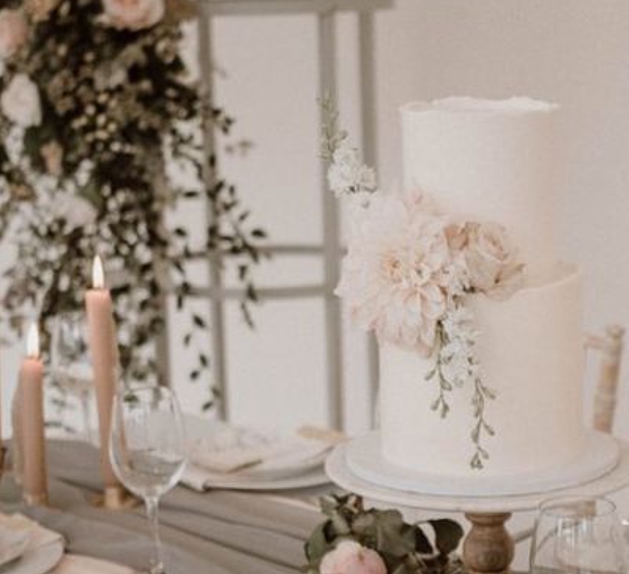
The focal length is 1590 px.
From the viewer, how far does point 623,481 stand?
1.64m

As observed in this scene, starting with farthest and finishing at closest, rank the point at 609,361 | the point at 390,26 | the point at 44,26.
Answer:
the point at 390,26 → the point at 44,26 → the point at 609,361

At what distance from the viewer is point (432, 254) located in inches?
62.0

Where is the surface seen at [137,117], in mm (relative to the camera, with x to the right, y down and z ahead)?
(-369, -355, 3404)

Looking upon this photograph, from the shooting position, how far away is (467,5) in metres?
3.90

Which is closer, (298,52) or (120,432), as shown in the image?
(120,432)

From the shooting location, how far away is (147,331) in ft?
11.9

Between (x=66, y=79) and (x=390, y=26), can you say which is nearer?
(x=66, y=79)

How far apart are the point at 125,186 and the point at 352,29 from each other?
945 mm

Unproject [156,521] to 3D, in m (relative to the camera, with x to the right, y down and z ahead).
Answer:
(-0.19, 0.28, 1.89)

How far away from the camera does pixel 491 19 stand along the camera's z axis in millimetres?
3853

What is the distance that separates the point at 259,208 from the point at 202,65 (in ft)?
2.75

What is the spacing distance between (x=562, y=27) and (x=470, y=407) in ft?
7.29

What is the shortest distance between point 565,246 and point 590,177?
7.4 inches

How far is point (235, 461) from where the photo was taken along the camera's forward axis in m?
2.26

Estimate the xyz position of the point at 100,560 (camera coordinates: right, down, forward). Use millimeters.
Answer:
(-263, 336, 1967)

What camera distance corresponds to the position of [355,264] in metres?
1.61

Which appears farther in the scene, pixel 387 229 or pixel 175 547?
pixel 175 547

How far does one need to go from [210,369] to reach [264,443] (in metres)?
2.08

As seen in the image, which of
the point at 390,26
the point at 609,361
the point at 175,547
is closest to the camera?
the point at 175,547

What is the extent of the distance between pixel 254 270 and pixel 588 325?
3.58 ft

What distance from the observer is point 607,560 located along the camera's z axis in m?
1.33

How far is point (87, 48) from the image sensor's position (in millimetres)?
3380
